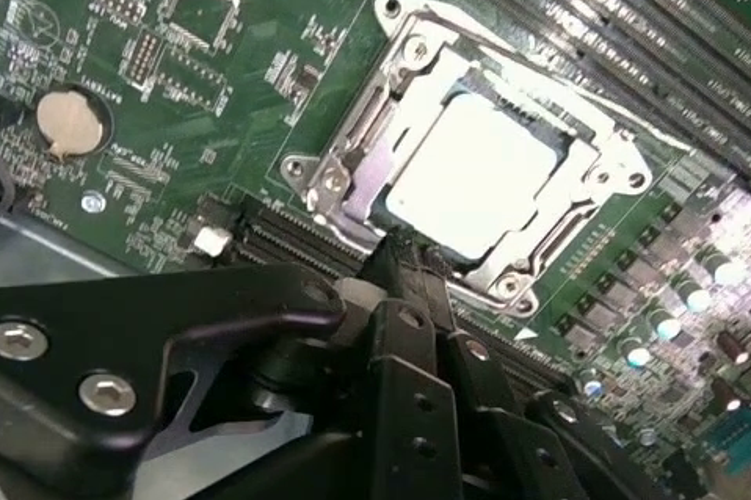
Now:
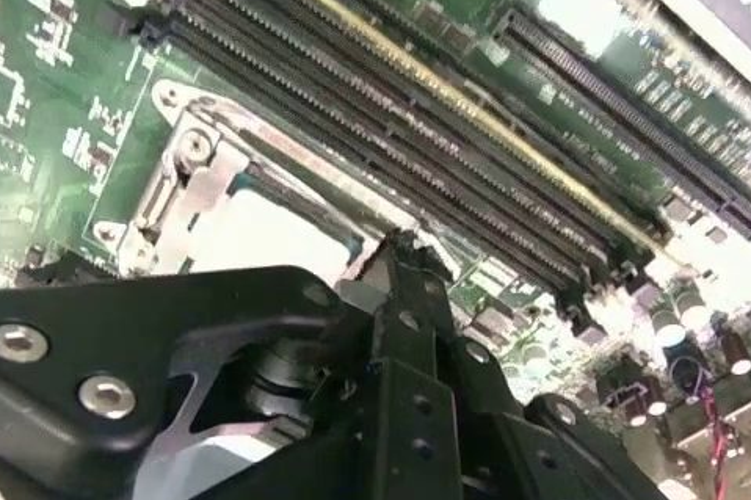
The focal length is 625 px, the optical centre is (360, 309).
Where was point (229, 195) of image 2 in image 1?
[443, 105]
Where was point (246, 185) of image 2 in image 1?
[463, 92]
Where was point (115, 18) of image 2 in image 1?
out of view
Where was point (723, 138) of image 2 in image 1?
out of view
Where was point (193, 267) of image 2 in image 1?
[391, 192]
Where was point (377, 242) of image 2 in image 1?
[583, 145]
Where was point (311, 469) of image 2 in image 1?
on the gripper
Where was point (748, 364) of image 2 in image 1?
out of view
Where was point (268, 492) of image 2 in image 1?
on the gripper
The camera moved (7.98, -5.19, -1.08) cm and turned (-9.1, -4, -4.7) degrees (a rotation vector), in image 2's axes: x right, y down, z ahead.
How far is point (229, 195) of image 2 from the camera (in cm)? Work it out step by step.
Match in image 1: (443, 105)
Lens distortion: small
Without the rotation = (443, 105) rotated by (9.1, 4, 4.7) degrees = (517, -5)
Shift in x = 517 - 229 = 288 px
Pixels from centre = 517 - 360 = 157 px
Depth = (focal length × move right - pixels from centre × move ahead) / shift = (625 × 7.98 - 157 × (-1.08)) / 288 = (4987.5 - (-169.56)) / 288 = 5157.06 / 288 = 17.9 cm
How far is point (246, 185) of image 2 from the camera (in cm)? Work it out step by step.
Match in image 1: (463, 92)
Lens distortion: small
Without the rotation = (463, 92) rotated by (9.1, 4, 4.7) degrees = (541, -19)
Shift in x = 541 - 246 = 295 px
Pixels from centre = 541 - 360 = 181 px
Depth = (focal length × move right - pixels from centre × move ahead) / shift = (625 × 7.98 - 181 × (-1.08)) / 295 = (4987.5 - (-195.48)) / 295 = 5182.98 / 295 = 17.6 cm
